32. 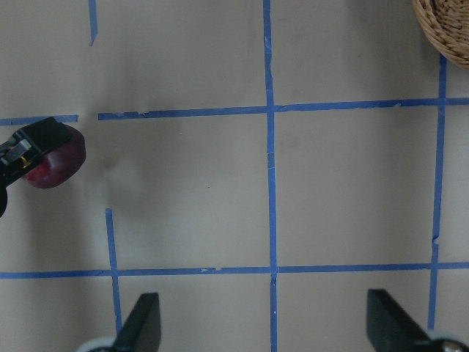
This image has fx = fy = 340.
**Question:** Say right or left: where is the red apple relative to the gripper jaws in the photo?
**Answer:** left

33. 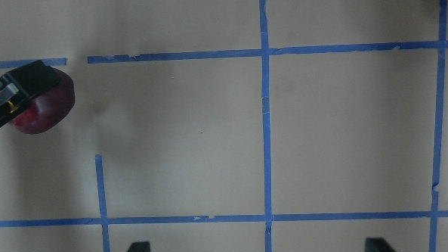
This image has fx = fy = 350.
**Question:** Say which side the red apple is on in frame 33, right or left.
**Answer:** left

